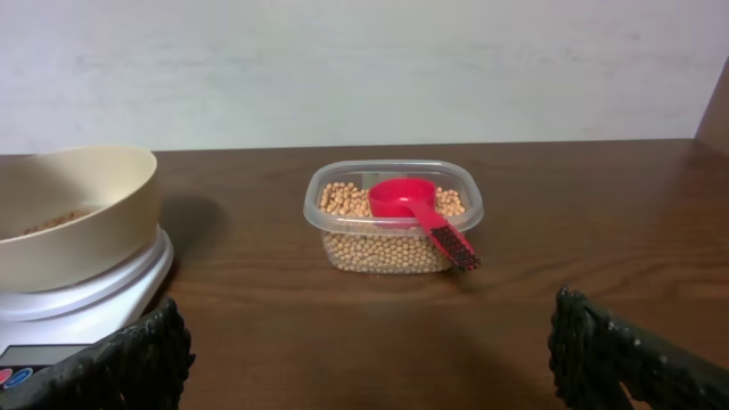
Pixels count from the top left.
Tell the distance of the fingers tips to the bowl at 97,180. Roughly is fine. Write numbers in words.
Thirty-nine centimetres
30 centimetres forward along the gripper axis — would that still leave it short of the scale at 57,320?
No
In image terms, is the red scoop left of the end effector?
No
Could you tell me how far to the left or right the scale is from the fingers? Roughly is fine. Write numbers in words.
Left twenty-four centimetres
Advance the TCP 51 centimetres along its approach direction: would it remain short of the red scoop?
No
